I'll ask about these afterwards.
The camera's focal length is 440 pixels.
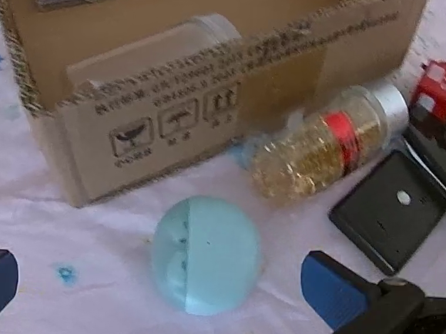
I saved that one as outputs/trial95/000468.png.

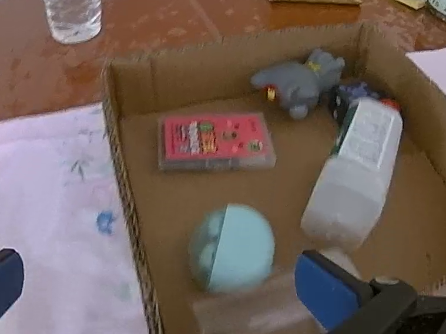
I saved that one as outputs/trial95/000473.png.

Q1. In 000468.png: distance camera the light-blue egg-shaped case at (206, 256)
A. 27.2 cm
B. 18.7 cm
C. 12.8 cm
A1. B. 18.7 cm

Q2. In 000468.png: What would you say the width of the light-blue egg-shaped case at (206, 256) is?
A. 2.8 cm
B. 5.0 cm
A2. B. 5.0 cm

